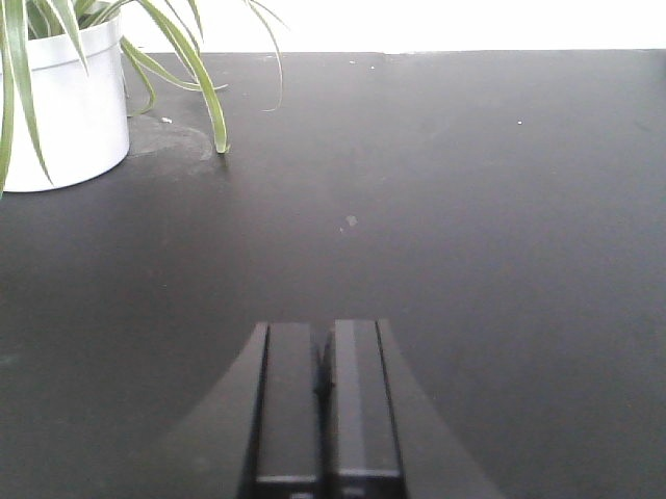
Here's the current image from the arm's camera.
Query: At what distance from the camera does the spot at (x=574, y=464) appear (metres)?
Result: I'd estimate 0.24 metres.
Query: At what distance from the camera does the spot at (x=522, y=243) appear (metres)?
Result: I'd estimate 0.38 metres.
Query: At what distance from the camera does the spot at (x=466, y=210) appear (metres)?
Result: I'd estimate 0.41 metres.
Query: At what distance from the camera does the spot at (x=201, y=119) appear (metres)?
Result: I'd estimate 0.59 metres.
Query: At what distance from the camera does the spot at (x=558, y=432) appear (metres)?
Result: I'd estimate 0.25 metres.
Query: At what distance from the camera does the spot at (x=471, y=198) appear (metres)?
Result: I'd estimate 0.43 metres.
